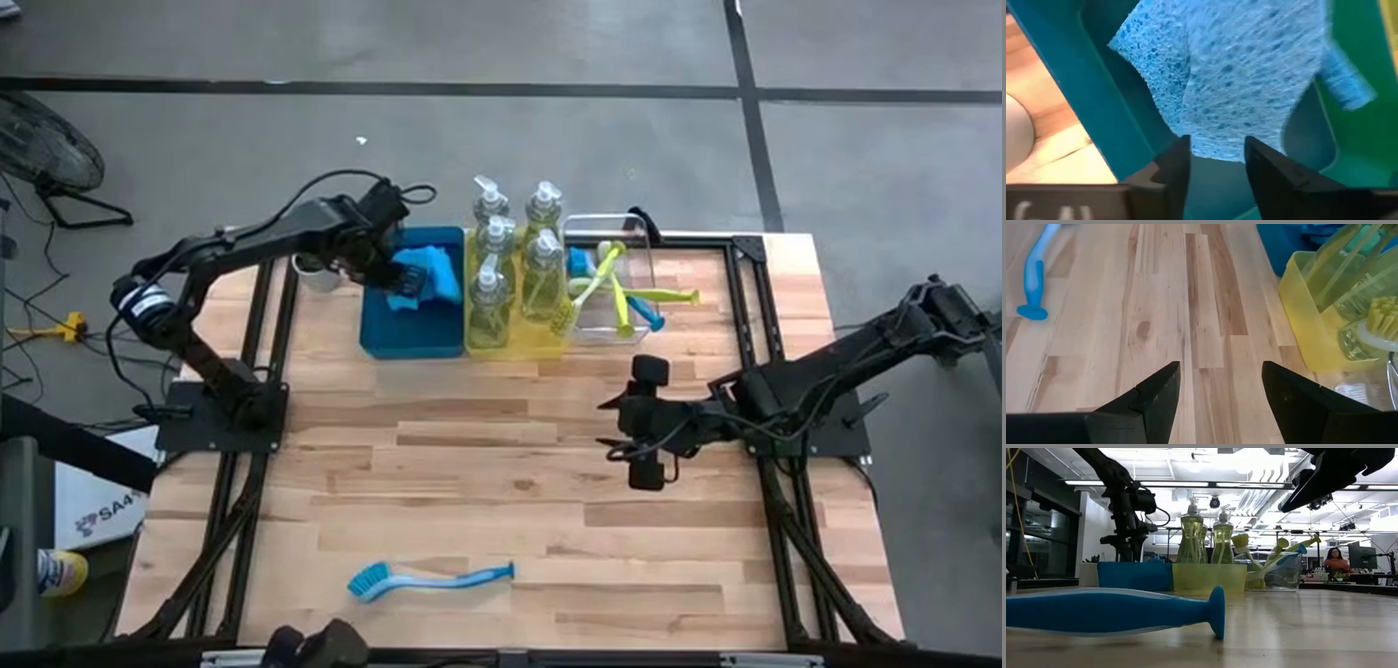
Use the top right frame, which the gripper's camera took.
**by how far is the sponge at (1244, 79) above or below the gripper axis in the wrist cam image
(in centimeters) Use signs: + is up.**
3.4

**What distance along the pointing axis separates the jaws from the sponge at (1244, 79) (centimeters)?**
1.3

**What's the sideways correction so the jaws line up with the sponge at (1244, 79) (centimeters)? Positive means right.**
1.3

